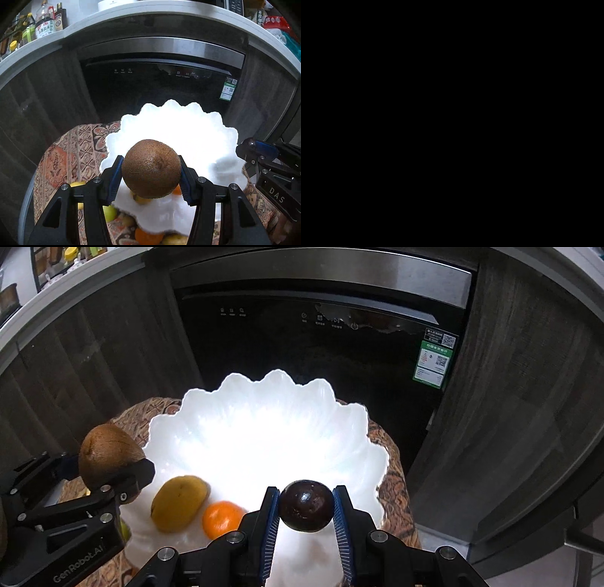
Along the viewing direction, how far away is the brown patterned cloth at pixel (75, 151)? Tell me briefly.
Roughly 272 mm from the viewpoint.
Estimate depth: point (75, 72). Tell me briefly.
Maybe 394 mm.
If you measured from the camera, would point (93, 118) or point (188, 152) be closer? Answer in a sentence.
I'd say point (188, 152).
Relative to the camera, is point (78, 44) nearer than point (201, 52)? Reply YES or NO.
NO
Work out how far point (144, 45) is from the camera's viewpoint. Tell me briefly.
About 279 mm.
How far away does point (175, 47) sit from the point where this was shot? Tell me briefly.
About 262 mm.
